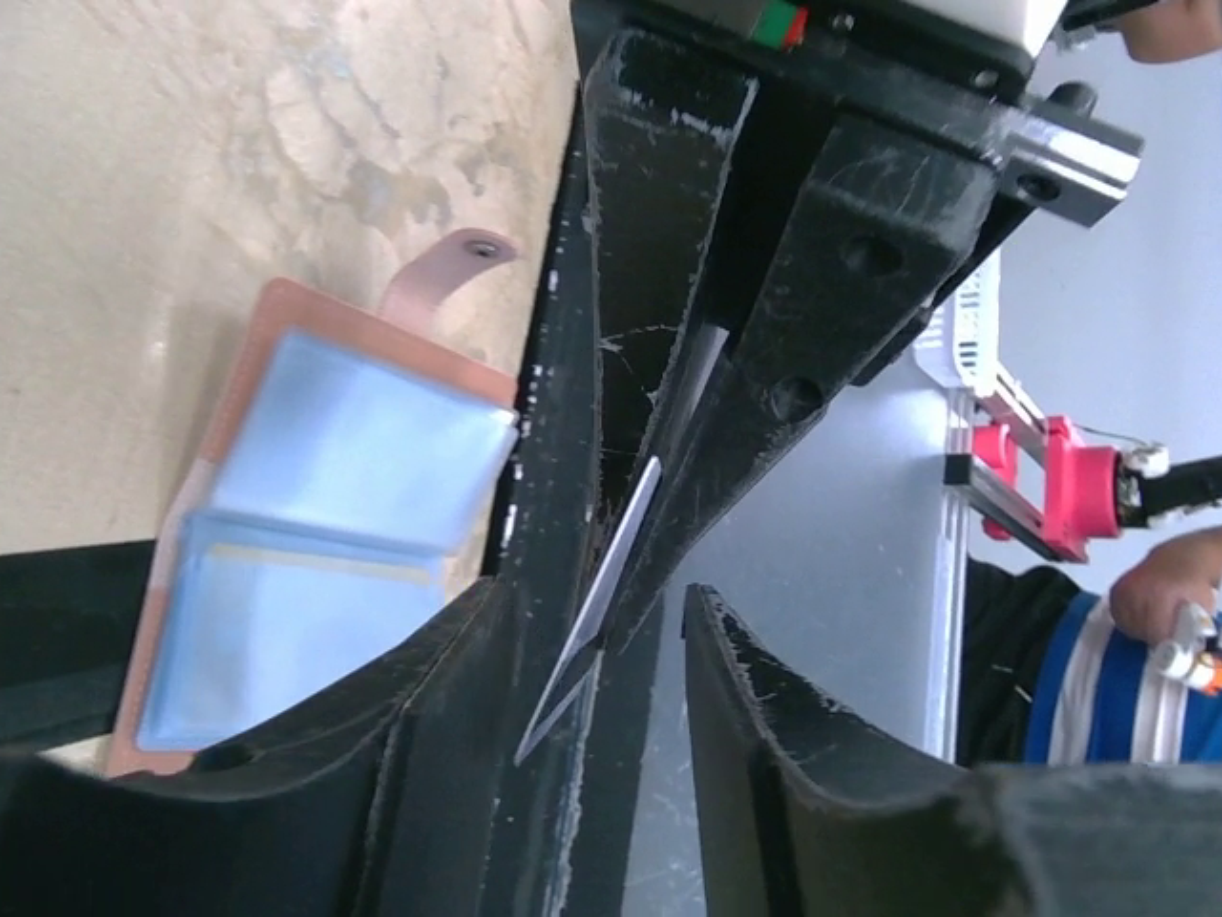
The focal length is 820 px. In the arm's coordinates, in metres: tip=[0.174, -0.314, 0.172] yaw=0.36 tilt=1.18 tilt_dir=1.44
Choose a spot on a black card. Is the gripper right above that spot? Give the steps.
Black card: pixel (6, 629)
Going straight down, the gripper lands at: (232, 580)
Offset right in the image ≈ -0.052 m
Offset up in the image ≈ -0.011 m
Image right, in the arm's axes = (cos(yaw), sin(yaw)) = (cos(0.36), sin(0.36)) = (0.936, 0.352)
Image up, in the arm's axes = (-sin(yaw), cos(yaw)) = (-0.352, 0.936)
Move = offset right * image right + offset up * image up = -0.052 * (0.936, 0.352) + (-0.011) * (-0.352, 0.936) = (-0.045, -0.029) m
Goal = tip + move = (0.174, -0.314) + (-0.045, -0.029) = (0.129, -0.343) m
Distance to move = sqrt((-0.045)^2 + (-0.029)^2) = 0.054 m
Lined up (within 0.02 m)? 0.054 >= 0.02, so no
